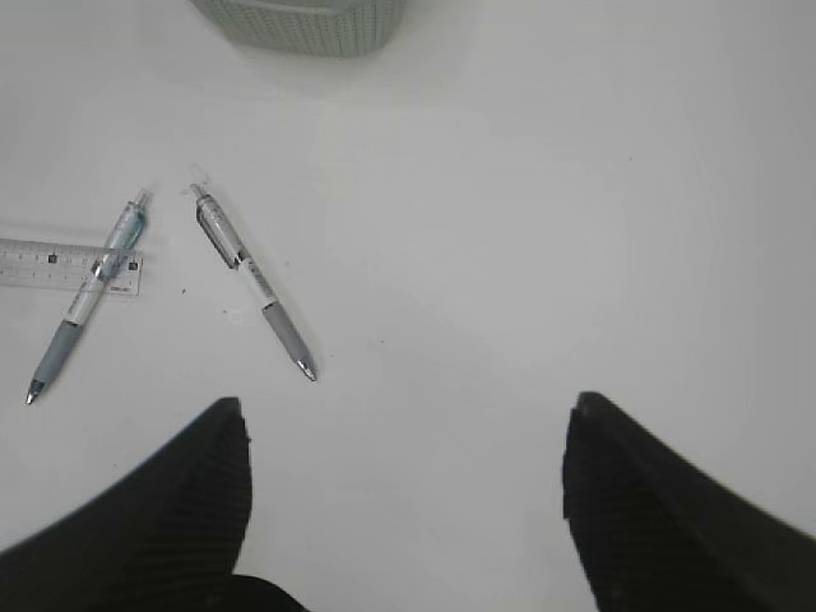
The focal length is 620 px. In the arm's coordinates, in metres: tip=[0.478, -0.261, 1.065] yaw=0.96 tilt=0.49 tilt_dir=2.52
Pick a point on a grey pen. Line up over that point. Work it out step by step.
Grey pen: pixel (254, 282)
Where the gripper would land: (393, 347)
Error right in the picture ≈ -0.089 m
Error up in the picture ≈ 0.043 m
Picture right, in the arm's axes = (cos(yaw), sin(yaw)) = (cos(0.96), sin(0.96)) = (0.574, 0.819)
Picture up, in the arm's axes = (-sin(yaw), cos(yaw)) = (-0.819, 0.574)
Move = error right · picture right + error up · picture up = -0.089 · (0.574, 0.819) + 0.043 · (-0.819, 0.574) = (-0.086, -0.048) m
Goal = tip + move = (0.478, -0.261) + (-0.086, -0.048) = (0.392, -0.309) m
Length of the move = √((-0.086)² + (-0.048)²) = 0.098 m
Lined up before the move (within 0.02 m)? 0.098 ≥ 0.02, so no
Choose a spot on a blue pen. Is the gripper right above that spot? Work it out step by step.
Blue pen: pixel (88, 295)
Where the gripper would land: (393, 347)
Error right in the picture ≈ -0.192 m
Error up in the picture ≈ 0.035 m
Picture right, in the arm's axes = (cos(yaw), sin(yaw)) = (cos(0.96), sin(0.96)) = (0.574, 0.819)
Picture up, in the arm's axes = (-sin(yaw), cos(yaw)) = (-0.819, 0.574)
Move = error right · picture right + error up · picture up = -0.192 · (0.574, 0.819) + 0.035 · (-0.819, 0.574) = (-0.139, -0.137) m
Goal = tip + move = (0.478, -0.261) + (-0.139, -0.137) = (0.339, -0.398) m
Length of the move = √((-0.139)² + (-0.137)²) = 0.195 m
Lined up (within 0.02 m)? 0.195 ≥ 0.02, so no
